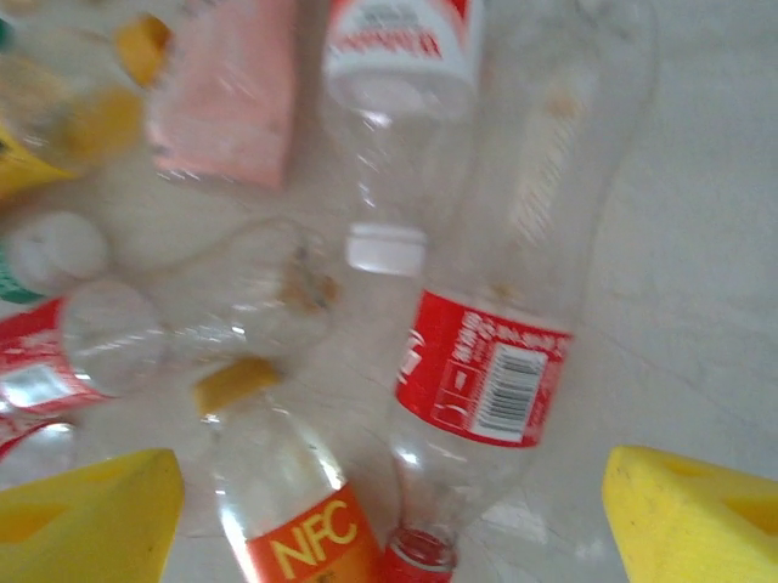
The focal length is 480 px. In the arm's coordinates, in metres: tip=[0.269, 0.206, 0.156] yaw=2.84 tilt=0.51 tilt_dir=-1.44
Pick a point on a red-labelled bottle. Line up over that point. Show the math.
Red-labelled bottle: pixel (486, 375)
Spot straight below the gripper: (441, 392)
Gap right in the picture ≈ 0.016 m
Gap up in the picture ≈ 0.007 m
Picture right, in the arm's axes = (cos(yaw), sin(yaw)) = (cos(2.84), sin(2.84)) = (-0.955, 0.297)
Picture up, in the arm's axes = (-sin(yaw), cos(yaw)) = (-0.297, -0.955)
Move = gap right * picture right + gap up * picture up = 0.016 * (-0.955, 0.297) + 0.007 * (-0.297, -0.955) = (-0.017, -0.002) m
Goal = tip + move = (0.269, 0.206) + (-0.017, -0.002) = (0.252, 0.204) m
Length of the move = sqrt((-0.017)^2 + (-0.002)^2) = 0.017 m
Already lined up (within 0.02 m)? 0.017 < 0.02, so yes
